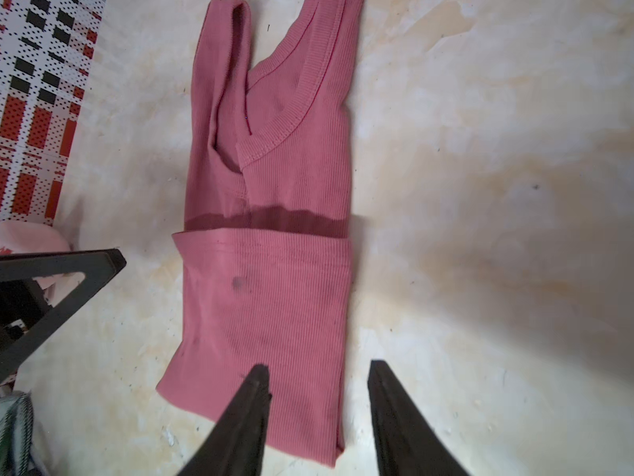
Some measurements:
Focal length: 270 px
Compared to point 446,91, how much farther from the lens is point 243,109? Something like 8.4 cm.
Tell me the distance from the camera to point 31,401. Maybe 41.4 cm.
Range to point 110,128? Depth: 40.7 cm.
Give the depth of point 271,452 relative to the camera. I'd say 19.6 cm.
depth from camera for point 53,101 It's roughly 49.6 cm from the lens.
What is the distance between the camera and point 612,175? Approximately 13.0 cm.
From point 271,452, how far is point 31,401? About 47.6 cm apart.
Roughly how far is point 612,175 from point 446,91 in the actual scene? Close to 9.4 cm.
